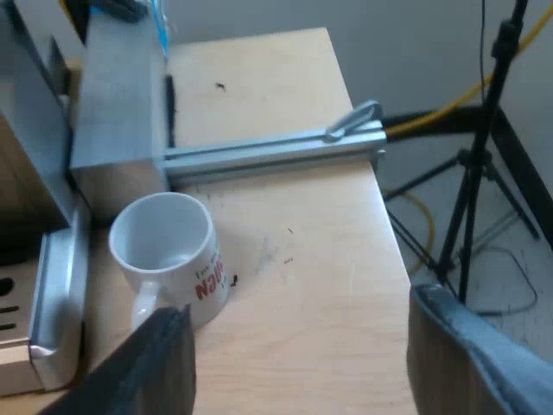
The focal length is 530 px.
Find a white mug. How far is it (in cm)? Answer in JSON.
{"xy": [200, 279], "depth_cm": 43.0}
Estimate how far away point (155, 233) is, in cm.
47.4
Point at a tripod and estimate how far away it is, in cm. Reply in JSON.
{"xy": [471, 181], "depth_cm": 105.9}
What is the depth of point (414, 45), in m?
1.469
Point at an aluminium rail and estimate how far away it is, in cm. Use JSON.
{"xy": [276, 151], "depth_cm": 56.6}
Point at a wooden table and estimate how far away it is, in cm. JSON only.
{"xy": [320, 260], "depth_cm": 51.3}
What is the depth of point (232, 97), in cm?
67.5
